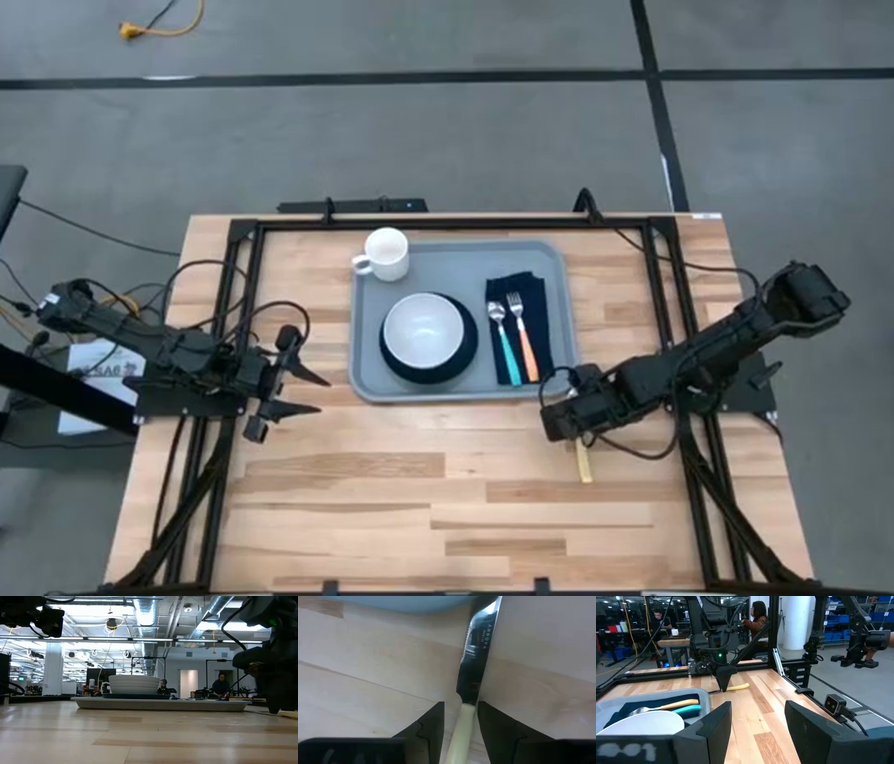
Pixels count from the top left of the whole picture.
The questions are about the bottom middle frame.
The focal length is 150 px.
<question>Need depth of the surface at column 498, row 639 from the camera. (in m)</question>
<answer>0.088 meters.</answer>
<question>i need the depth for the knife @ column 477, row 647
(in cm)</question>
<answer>9.0 centimeters.</answer>
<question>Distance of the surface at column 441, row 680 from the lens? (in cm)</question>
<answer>10.3 centimeters.</answer>
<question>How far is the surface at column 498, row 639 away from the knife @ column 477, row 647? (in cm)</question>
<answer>1.3 centimeters.</answer>
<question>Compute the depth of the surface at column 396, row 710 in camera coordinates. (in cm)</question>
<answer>11.7 centimeters.</answer>
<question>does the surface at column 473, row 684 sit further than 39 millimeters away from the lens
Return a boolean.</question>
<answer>True</answer>
